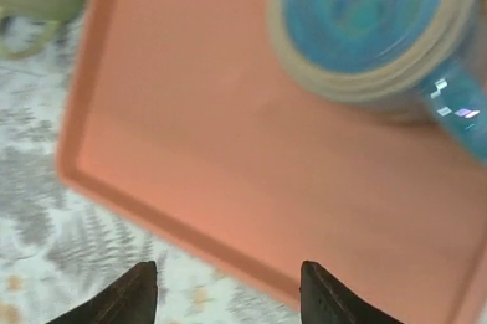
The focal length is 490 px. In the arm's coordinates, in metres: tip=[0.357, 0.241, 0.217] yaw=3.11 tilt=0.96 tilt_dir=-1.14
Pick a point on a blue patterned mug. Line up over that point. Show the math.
Blue patterned mug: pixel (378, 20)
Going straight down, the gripper lands at: (389, 226)
Offset right in the picture ≈ 0.027 m (as if seen from straight overhead; perspective puts the point's pixel left of the landing spot)
Offset up in the picture ≈ 0.088 m
Picture right, in the arm's axes = (cos(yaw), sin(yaw)) = (cos(3.11), sin(3.11)) = (-1.000, 0.032)
Picture up, in the arm's axes = (-sin(yaw), cos(yaw)) = (-0.032, -1.000)
Move = offset right · picture right + offset up · picture up = 0.027 · (-1.000, 0.032) + 0.088 · (-0.032, -1.000) = (-0.030, -0.087) m
Goal = tip + move = (0.357, 0.241) + (-0.030, -0.087) = (0.327, 0.154) m
Length of the move = √((-0.030)² + (-0.087)²) = 0.092 m
Lined up before moving (within 0.02 m)? 0.092 ≥ 0.02, so no
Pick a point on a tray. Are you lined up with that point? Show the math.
Tray: pixel (190, 135)
Going straight down, the gripper lands at: (389, 226)
Offset right in the picture ≈ -0.148 m
Offset up in the picture ≈ 0.063 m
Picture right, in the arm's axes = (cos(yaw), sin(yaw)) = (cos(3.11), sin(3.11)) = (-1.000, 0.032)
Picture up, in the arm's axes = (-sin(yaw), cos(yaw)) = (-0.032, -1.000)
Move = offset right · picture right + offset up · picture up = -0.148 · (-1.000, 0.032) + 0.063 · (-0.032, -1.000) = (0.146, -0.068) m
Goal = tip + move = (0.357, 0.241) + (0.146, -0.068) = (0.503, 0.173) m
Length of the move = √(0.146² + (-0.068)²) = 0.161 m
Lined up (within 0.02 m)? 0.161 ≥ 0.02, so no
